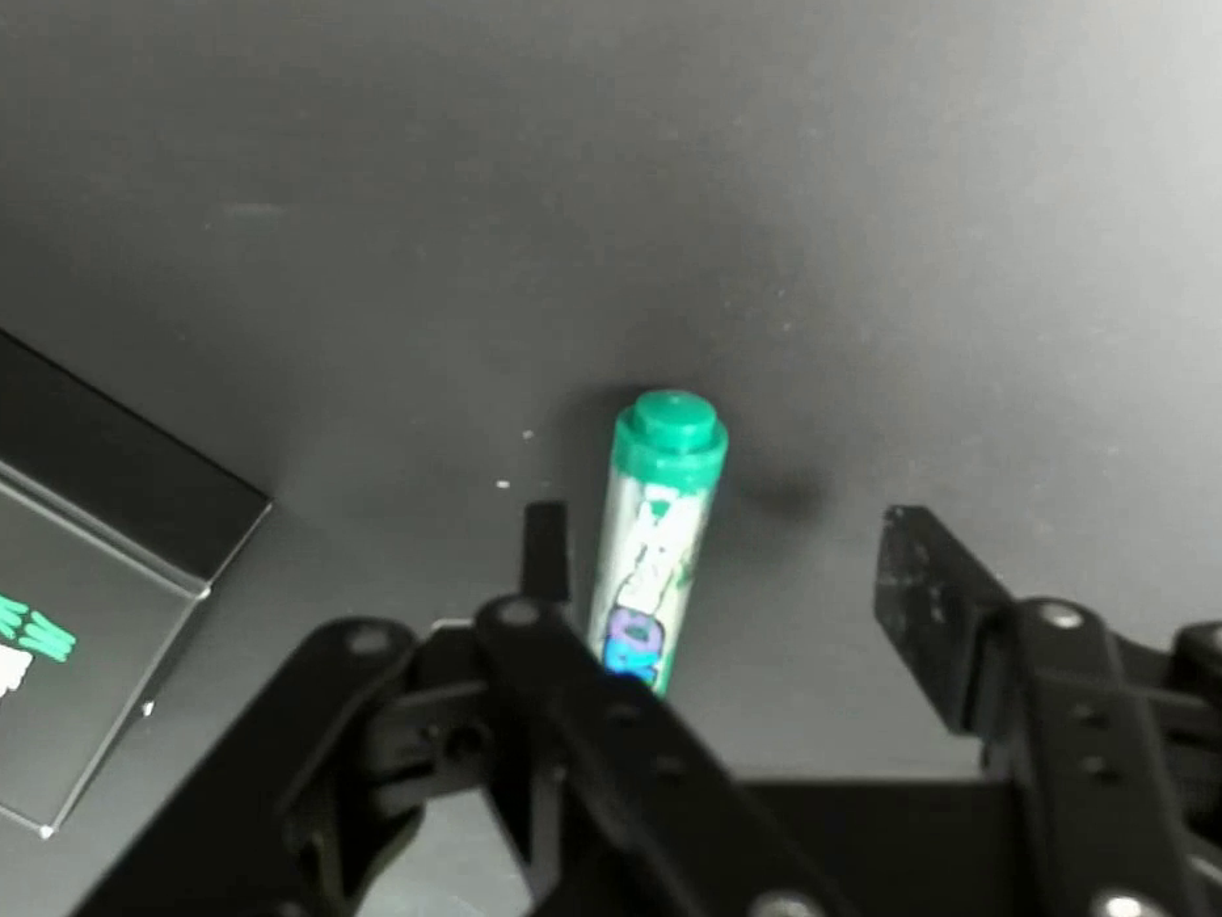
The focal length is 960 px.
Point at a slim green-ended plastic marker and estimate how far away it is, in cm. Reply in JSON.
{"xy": [671, 433], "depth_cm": 17.0}
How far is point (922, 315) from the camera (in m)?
0.167
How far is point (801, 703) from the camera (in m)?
0.214
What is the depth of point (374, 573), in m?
0.216
